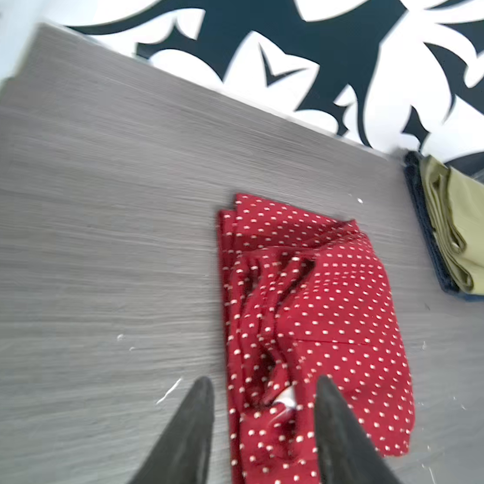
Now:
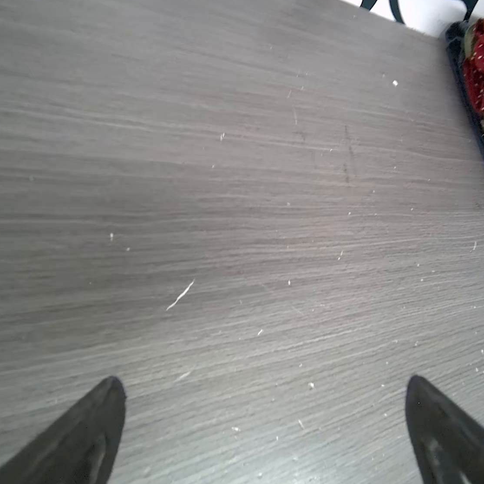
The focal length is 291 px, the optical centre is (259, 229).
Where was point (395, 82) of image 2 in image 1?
[360, 200]
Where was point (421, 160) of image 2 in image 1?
hidden
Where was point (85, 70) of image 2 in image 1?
[115, 197]
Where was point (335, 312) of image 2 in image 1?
hidden
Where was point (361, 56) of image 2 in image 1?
[332, 178]
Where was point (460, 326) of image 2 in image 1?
hidden
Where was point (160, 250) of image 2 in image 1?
[158, 348]
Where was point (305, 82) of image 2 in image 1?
[285, 202]
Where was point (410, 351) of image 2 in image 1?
hidden
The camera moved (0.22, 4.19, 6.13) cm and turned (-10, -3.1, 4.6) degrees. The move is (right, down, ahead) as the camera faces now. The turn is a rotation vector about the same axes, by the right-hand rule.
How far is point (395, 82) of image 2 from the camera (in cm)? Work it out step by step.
In image 1: (360, 200)
Lens distortion: small, but non-square pixels can throw off triangulation
Depth ≈ 37.5 cm
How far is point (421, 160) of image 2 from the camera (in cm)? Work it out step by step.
In image 1: hidden, so can't triangulate
Depth ≈ 35.0 cm
